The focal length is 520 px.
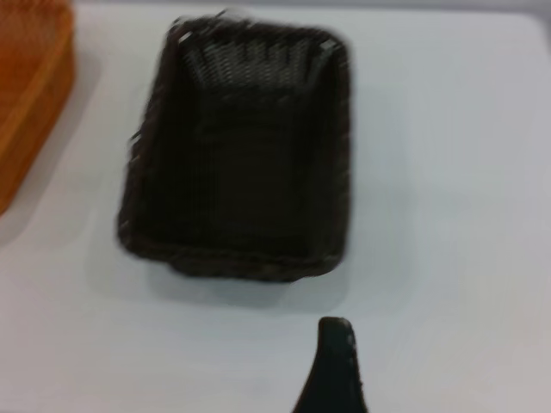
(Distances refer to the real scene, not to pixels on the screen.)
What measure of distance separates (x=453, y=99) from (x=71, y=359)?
0.50 meters

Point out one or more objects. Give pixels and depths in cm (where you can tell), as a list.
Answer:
- brown basket [30, 95]
- black basket [242, 146]: 59.7 cm

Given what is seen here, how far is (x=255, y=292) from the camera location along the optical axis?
0.51 metres

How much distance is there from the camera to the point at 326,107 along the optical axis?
1.885 ft

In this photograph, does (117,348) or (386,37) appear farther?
(386,37)

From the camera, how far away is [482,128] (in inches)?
23.56

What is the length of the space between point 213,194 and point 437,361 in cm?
27.6

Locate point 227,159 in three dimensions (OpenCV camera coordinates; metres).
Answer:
(-0.048, -0.058, 0.588)

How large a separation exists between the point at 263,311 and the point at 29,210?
0.27m

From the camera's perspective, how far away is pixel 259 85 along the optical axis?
61.8cm

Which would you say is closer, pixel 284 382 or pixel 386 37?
pixel 284 382

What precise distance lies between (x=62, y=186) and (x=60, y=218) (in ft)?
0.13

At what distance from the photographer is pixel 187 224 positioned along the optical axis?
54.6cm

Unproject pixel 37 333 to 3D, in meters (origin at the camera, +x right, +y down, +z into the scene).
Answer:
(-0.216, 0.114, 0.489)

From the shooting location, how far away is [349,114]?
50.6 cm

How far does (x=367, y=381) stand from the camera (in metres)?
0.46

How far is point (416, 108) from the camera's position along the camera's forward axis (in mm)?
614
